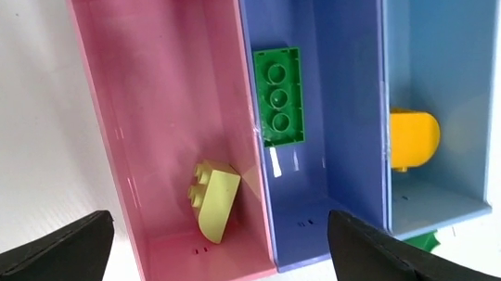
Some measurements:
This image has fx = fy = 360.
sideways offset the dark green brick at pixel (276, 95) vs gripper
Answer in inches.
I'd say 1.4 inches right.
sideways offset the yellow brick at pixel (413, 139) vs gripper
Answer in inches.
I'd say 5.2 inches right.
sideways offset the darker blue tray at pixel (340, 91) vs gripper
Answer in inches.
I'd say 3.0 inches right.
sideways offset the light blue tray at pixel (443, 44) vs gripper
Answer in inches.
I'd say 5.7 inches right.
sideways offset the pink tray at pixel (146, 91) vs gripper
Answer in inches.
I'd say 1.9 inches left.
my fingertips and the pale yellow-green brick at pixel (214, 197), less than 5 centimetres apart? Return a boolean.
False
